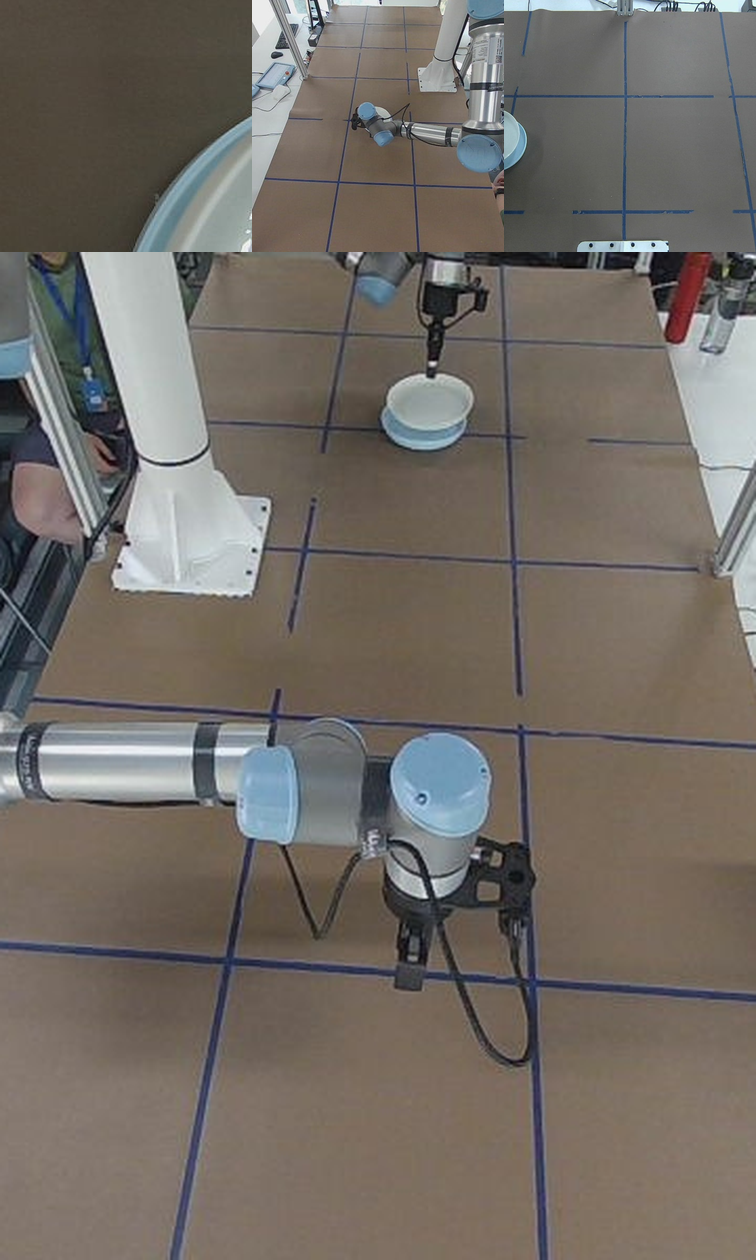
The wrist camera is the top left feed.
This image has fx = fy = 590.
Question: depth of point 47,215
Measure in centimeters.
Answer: 20.8 centimeters.

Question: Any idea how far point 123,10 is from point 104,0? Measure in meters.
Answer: It's about 0.008 meters.

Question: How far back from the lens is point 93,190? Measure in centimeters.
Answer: Approximately 21.3 centimeters.

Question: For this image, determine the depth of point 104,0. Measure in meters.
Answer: I'd estimate 0.209 meters.

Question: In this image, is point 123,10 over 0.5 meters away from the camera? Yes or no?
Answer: No.

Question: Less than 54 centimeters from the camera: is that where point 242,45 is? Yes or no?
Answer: Yes.

